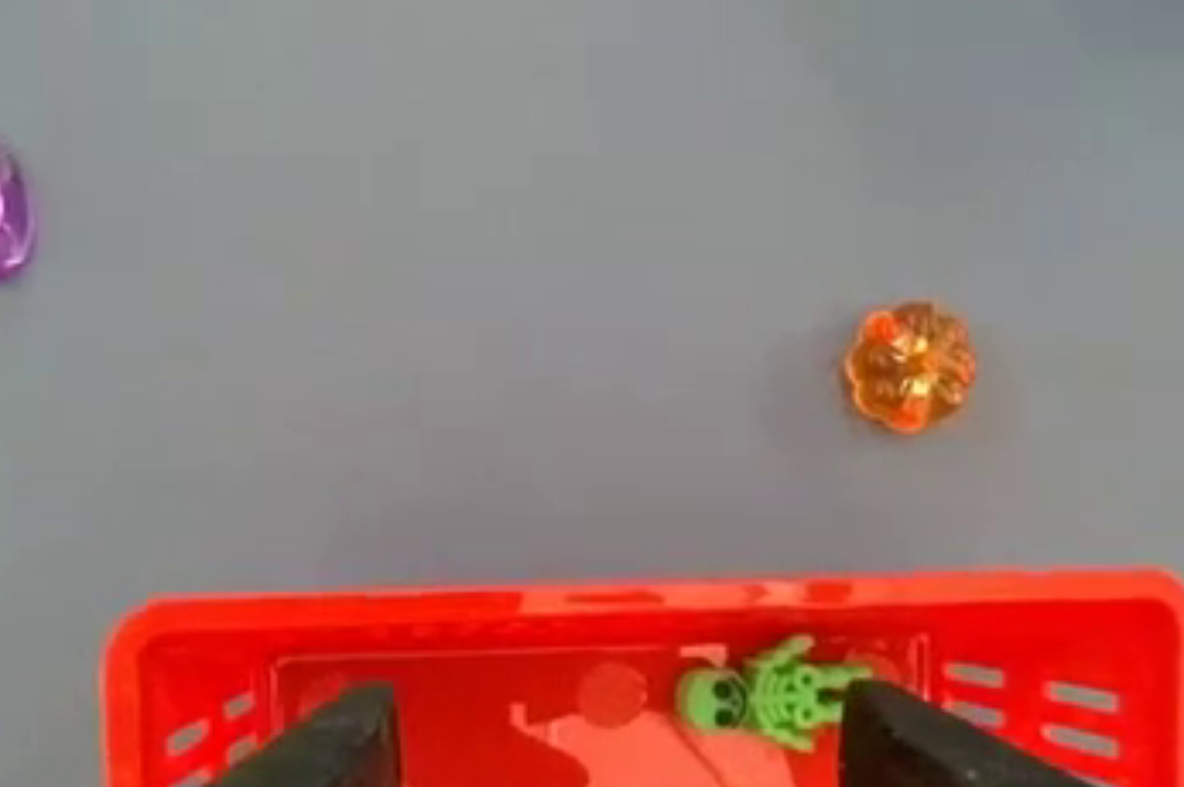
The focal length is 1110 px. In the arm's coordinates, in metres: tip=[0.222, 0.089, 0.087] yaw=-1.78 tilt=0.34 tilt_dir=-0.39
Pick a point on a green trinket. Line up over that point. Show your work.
Green trinket: at (768, 696)
Spot straight below the gripper: (560, 645)
Error right in the image ≈ 0.037 m
Error up in the image ≈ -0.010 m
Image right, in the arm's axes = (cos(yaw), sin(yaw)) = (cos(-1.78), sin(-1.78)) = (-0.208, -0.978)
Image up, in the arm's axes = (-sin(yaw), cos(yaw)) = (0.978, -0.208)
Move = error right × image right + error up × image up = 0.037 × (-0.208, -0.978) + (-0.010) × (0.978, -0.208) = (-0.017, -0.034) m
Target = tip + move = (0.222, 0.089) + (-0.017, -0.034) = (0.205, 0.055) m
Distance to move = √((-0.017)² + (-0.034)²) = 0.038 m
Lined up before the move (within 0.02 m)? 0.038 ≥ 0.02, so no
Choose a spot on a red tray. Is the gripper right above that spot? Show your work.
Red tray: at (631, 621)
Spot straight below the gripper: (560, 645)
Error right in the image ≈ 0.008 m
Error up in the image ≈ 0.007 m
Image right, in the arm's axes = (cos(yaw), sin(yaw)) = (cos(-1.78), sin(-1.78)) = (-0.208, -0.978)
Image up, in the arm's axes = (-sin(yaw), cos(yaw)) = (0.978, -0.208)
Move = error right × image right + error up × image up = 0.008 × (-0.208, -0.978) + 0.007 × (0.978, -0.208) = (0.005, -0.009) m
Target = tip + move = (0.222, 0.089) + (0.005, -0.009) = (0.227, 0.080) m
Distance to move = √(0.005² + (-0.009)²) = 0.010 m
Lined up (within 0.02 m)? 0.010 < 0.02, so yes
